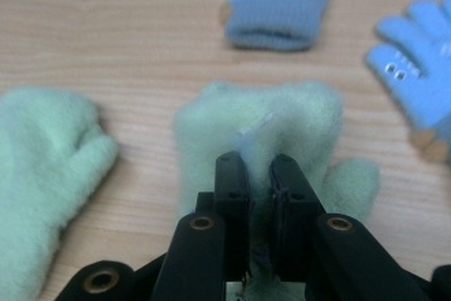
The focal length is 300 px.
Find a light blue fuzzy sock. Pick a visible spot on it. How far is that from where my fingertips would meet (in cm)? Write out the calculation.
Where the fingertips would meet: pixel (247, 181), depth ≈ 11.2 cm
Light blue fuzzy sock: pixel (269, 23), depth ≈ 17.8 cm
Forward = object depth - fingertip depth = 17.8 - 11.2 = 6.6 cm
Right of the fingertips ≈ 1.9 cm
Down from the fingertips ≈ -9.1 cm
Total distance = sqrt(forward^2 + right^2 + down^2) = sqrt(6.6^2 + 1.9^2 + (-9.1)^2) = 11.4 cm
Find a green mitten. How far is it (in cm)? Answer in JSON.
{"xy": [44, 158], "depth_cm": 15.1}
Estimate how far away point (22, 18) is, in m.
0.250
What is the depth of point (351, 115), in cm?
16.3
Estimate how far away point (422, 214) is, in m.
0.134
